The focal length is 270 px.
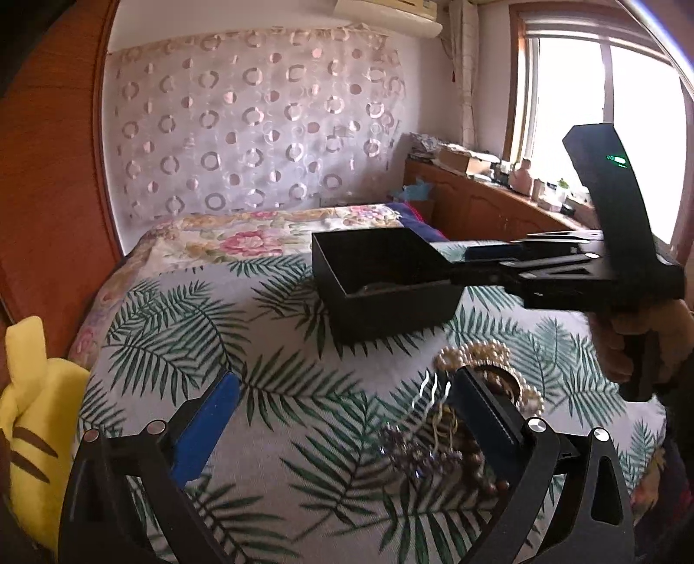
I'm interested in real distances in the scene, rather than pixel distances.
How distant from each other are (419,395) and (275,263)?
24.8 centimetres

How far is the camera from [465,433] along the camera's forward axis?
16.6 centimetres

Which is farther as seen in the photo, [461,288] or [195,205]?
[195,205]

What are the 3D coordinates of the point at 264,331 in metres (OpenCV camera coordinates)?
(-0.080, 0.035, 0.249)

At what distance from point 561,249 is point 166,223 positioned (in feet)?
4.723

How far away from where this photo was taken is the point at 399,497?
132 mm

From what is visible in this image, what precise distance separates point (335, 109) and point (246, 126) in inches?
26.13

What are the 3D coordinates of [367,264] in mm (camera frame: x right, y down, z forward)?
(26, -38, 332)

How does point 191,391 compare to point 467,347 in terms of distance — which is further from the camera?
point 467,347

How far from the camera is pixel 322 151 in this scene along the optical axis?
1827mm

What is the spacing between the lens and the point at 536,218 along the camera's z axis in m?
1.094

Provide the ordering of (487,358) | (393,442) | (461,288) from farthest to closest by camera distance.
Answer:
(461,288)
(487,358)
(393,442)

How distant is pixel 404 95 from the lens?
170.8cm

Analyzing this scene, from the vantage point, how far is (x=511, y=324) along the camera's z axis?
273 mm

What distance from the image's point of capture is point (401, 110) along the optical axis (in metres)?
1.781

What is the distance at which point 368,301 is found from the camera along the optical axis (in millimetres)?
213

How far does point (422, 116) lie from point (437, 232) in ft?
4.576
